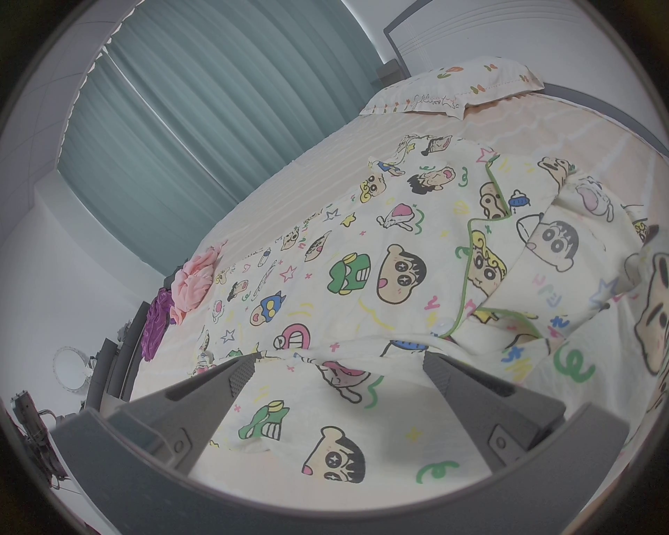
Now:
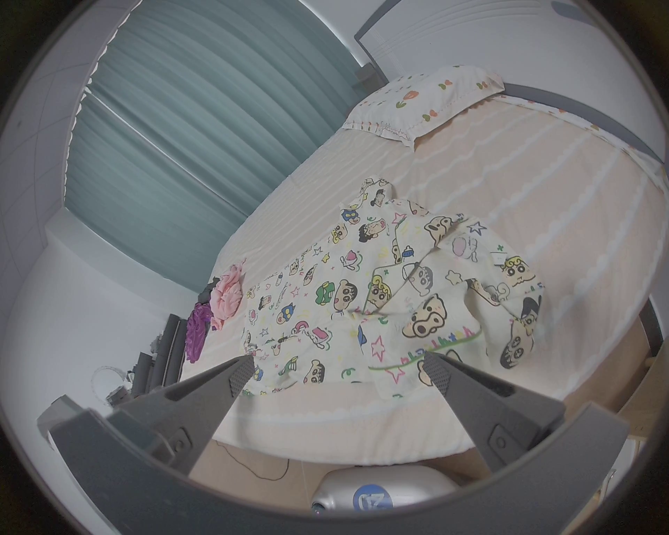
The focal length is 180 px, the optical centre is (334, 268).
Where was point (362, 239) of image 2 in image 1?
[417, 191]
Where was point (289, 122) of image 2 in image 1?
[301, 108]
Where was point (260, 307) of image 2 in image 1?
[230, 297]
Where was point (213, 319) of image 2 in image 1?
[172, 309]
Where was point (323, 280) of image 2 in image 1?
[345, 252]
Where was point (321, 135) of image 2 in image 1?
[332, 126]
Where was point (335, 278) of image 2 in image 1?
[370, 247]
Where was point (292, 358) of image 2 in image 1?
[270, 404]
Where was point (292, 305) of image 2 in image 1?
[279, 295]
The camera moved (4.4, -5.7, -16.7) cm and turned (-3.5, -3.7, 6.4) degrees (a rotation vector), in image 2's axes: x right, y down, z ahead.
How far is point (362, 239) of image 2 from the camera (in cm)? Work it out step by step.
Same point in image 1: (417, 191)
Lens distortion: too large to triangulate
Depth: about 34.3 cm
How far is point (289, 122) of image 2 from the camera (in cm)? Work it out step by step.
Same point in image 1: (301, 108)
Lens distortion: too large to triangulate
Depth: about 116.7 cm
